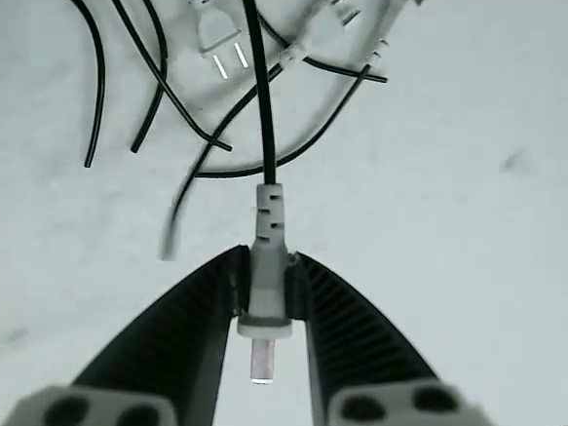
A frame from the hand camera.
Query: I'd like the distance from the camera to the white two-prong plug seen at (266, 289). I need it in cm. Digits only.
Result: 12.8
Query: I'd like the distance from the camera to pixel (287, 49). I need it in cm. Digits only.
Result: 24.2
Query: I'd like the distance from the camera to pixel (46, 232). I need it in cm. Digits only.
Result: 24.4
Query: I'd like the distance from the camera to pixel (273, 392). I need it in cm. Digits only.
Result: 34.1
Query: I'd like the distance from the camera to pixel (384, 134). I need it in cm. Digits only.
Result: 28.3
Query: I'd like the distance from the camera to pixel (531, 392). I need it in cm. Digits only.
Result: 45.9
